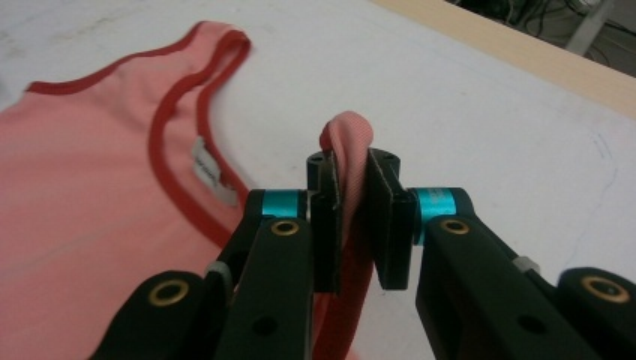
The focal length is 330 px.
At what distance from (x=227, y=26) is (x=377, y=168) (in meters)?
0.223

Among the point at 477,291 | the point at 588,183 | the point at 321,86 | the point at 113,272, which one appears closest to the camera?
the point at 477,291

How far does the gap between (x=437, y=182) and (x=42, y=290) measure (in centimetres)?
22.6

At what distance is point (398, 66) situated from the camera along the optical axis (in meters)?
0.256

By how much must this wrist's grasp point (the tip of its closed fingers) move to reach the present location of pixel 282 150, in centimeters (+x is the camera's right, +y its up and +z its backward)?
(-3.2, 2.5, -10.2)

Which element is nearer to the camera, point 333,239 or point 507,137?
point 333,239

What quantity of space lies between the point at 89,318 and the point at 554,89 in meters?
0.326

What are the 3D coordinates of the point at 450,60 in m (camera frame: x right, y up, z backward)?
(0.106, 0.094, -0.257)

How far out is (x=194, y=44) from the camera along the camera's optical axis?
0.878 ft

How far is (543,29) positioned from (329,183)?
167.3cm

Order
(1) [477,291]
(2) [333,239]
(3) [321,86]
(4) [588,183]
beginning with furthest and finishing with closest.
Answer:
(3) [321,86] > (4) [588,183] > (2) [333,239] > (1) [477,291]

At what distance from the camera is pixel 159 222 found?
0.618ft

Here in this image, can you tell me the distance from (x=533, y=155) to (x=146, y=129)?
25.8 centimetres

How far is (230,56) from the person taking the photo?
261 millimetres

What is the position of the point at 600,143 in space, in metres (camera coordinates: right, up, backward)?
(0.184, 0.024, -0.210)

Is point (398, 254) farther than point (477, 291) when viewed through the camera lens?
Yes

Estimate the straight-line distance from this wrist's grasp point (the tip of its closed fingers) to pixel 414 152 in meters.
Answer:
0.114

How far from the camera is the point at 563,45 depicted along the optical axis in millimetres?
1269

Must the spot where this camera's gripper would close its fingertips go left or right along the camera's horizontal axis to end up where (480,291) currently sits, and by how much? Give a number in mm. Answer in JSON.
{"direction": "right", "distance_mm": 19}

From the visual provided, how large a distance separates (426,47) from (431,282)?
24.5 cm

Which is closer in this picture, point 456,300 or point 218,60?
point 456,300

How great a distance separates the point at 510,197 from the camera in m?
0.191

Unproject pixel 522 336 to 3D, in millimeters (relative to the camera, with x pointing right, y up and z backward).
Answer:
(30, -23, -47)

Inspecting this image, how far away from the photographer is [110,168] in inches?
8.31

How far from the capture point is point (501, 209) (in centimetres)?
18.7

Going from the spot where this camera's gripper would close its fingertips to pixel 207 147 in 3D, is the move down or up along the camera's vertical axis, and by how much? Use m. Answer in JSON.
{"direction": "up", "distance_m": 0.028}

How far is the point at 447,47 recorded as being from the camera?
267 mm
